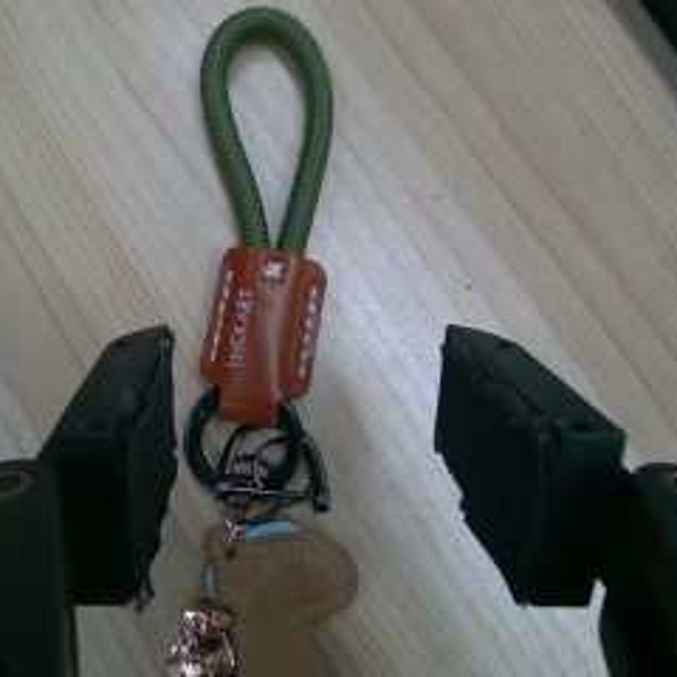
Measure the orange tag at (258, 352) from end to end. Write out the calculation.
Actual size ≈ 3.9 cm
Edge pixels: (246, 421), (276, 252)
Size in pixels = √((276 − 246)² + (421 − 252)²) = 172 px
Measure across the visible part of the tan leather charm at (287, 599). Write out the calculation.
Actual size ≈ 3.1 cm
Edge pixels: (212, 599), (351, 599)
Size in pixels = 351 − 212 = 139 px
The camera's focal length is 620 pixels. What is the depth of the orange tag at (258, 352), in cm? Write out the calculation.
Distance from the camera = focal length × actual size / size in pixels = 620 × 3.9 / 172 = 14.1 cm
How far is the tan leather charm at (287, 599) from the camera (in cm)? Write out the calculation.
Distance from the camera = focal length × actual size / size in pixels = 620 × 3.1 / 139 = 13.8 cm
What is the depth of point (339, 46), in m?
0.160
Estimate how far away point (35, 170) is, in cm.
15.6
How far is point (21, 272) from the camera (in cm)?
15.2
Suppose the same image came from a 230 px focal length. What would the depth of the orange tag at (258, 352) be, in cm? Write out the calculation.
Distance from the camera = focal length × actual size / size in pixels = 230 × 3.9 / 172 = 5.2 cm
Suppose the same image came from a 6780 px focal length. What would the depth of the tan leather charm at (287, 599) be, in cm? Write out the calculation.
Distance from the camera = focal length × actual size / size in pixels = 6780 × 3.1 / 139 = 151.2 cm
